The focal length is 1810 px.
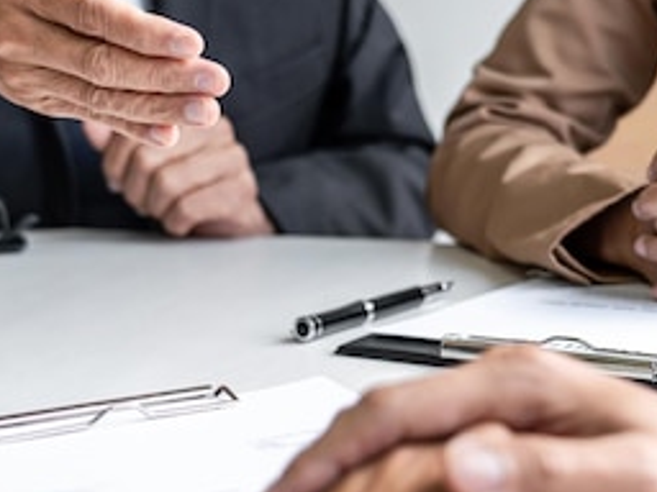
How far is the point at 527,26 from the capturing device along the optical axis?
5.76ft

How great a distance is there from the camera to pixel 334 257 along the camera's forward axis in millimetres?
1557

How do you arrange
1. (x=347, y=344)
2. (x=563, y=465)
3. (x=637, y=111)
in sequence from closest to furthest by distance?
(x=563, y=465)
(x=347, y=344)
(x=637, y=111)

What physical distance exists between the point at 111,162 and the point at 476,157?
0.35m

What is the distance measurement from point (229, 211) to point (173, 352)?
1.69ft

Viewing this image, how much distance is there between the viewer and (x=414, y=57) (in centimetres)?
284

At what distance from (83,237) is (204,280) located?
27 centimetres

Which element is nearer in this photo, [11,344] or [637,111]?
[11,344]

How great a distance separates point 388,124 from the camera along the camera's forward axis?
2.10m

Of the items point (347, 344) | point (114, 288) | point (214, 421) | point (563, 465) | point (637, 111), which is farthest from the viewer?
point (637, 111)

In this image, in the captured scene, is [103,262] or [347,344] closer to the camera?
[347,344]

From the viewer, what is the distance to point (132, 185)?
169cm

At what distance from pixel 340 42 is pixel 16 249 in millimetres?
676

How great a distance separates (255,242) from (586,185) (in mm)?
371

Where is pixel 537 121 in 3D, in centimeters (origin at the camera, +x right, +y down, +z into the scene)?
(20, -12, 170)

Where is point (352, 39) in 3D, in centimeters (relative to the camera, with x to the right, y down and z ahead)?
(3, -25, 215)

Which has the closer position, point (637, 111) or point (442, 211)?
point (442, 211)

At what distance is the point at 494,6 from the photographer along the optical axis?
277 centimetres

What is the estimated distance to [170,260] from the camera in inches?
61.6

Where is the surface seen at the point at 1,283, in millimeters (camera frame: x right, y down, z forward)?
(-262, 30, 1461)

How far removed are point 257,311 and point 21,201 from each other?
0.69 m

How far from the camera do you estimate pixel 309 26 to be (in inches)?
83.9

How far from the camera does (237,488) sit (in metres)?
0.82
